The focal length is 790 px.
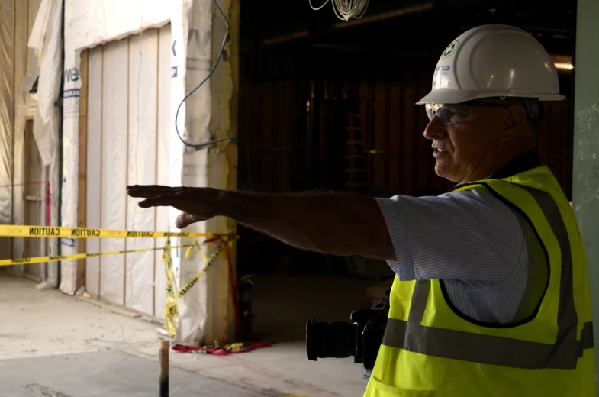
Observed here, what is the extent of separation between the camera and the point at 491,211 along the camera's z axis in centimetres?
141

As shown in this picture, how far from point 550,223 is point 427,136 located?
0.40 m

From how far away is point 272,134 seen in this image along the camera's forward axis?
15.9 m

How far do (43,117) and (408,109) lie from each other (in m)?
8.77

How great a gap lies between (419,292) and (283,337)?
256 inches

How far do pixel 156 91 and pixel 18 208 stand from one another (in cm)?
568

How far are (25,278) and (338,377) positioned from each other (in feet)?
25.7

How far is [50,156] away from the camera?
431 inches

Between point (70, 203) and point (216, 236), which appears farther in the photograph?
point (70, 203)

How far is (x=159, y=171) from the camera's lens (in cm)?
867

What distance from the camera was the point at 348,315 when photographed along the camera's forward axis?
9438 mm

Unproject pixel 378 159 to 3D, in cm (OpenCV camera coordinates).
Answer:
(171, -83, 1697)

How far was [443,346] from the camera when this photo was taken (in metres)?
1.53

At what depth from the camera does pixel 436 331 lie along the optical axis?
1.54 meters

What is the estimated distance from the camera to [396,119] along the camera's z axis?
17125mm

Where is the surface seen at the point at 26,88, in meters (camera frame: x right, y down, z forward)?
(-4.16, -1.68, 11.97)

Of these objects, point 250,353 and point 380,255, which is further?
point 250,353

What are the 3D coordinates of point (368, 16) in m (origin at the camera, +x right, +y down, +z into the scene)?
(1.02, -2.66, 11.50)

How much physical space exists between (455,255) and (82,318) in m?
8.10

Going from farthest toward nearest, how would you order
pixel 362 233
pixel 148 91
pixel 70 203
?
1. pixel 70 203
2. pixel 148 91
3. pixel 362 233

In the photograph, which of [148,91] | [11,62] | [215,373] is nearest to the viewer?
[215,373]

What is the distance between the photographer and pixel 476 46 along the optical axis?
1740 millimetres

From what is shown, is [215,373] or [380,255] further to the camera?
[215,373]
